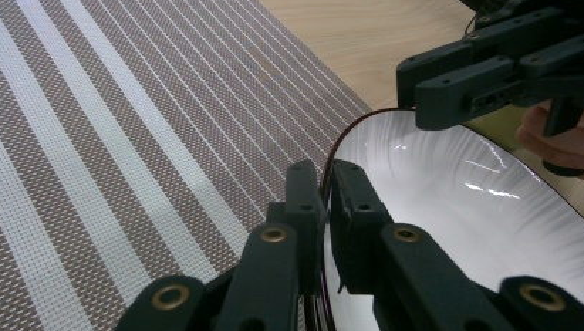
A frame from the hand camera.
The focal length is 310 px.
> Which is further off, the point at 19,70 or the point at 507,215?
The point at 507,215
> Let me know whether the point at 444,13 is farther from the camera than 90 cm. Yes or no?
No
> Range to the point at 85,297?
Around 11.0 cm
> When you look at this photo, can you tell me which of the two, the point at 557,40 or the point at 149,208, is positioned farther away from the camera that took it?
The point at 557,40
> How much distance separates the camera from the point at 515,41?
Around 16.5 cm
